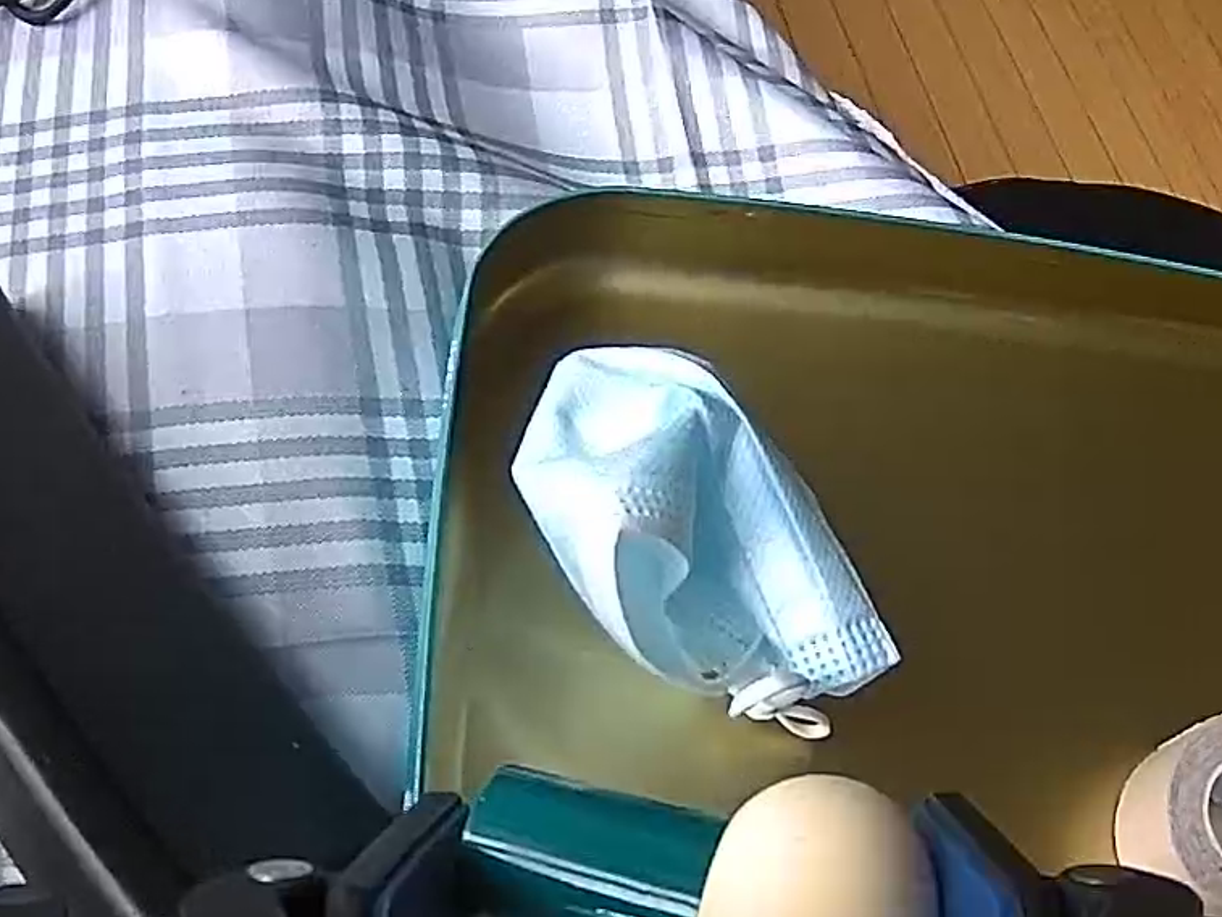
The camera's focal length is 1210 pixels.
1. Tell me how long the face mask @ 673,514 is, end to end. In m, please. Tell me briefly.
End to end, the face mask @ 673,514 spans about 0.082 m.
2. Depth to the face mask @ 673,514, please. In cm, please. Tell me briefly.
Measured from the camera, the face mask @ 673,514 is 21.3 cm away.
